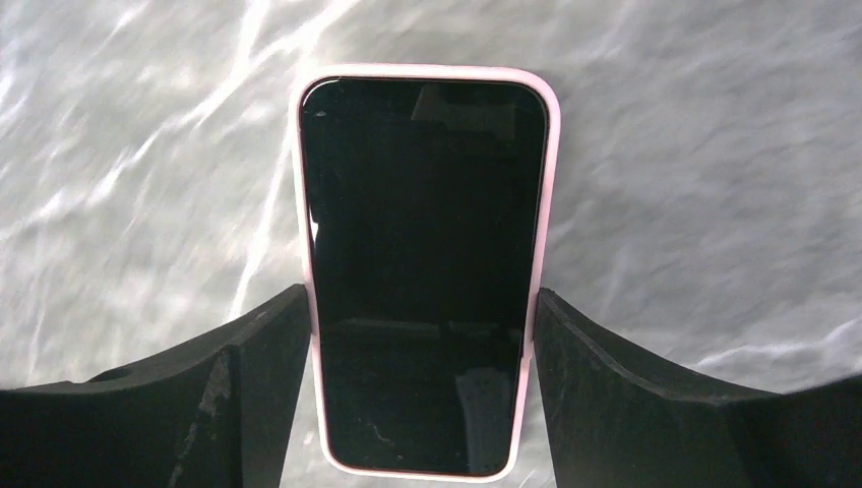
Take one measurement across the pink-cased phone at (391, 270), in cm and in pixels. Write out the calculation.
Actual span ≈ 7.8 cm
Endpoints: (303, 268), (539, 276)
Apparent span = √((539 - 303)² + (276 - 268)²) = 236 px
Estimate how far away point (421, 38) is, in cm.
13.3
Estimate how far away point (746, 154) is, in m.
0.14
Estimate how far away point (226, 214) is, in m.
0.16
